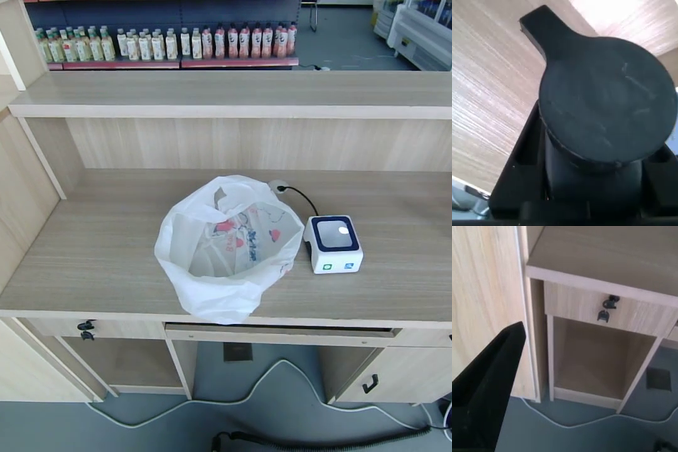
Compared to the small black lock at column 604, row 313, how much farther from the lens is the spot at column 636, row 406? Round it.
0.53 m
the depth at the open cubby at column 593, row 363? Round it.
1.06 m
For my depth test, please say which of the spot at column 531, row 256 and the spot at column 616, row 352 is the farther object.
the spot at column 616, row 352
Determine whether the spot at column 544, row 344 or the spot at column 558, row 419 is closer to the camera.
the spot at column 544, row 344
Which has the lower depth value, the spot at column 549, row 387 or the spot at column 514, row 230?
the spot at column 514, row 230
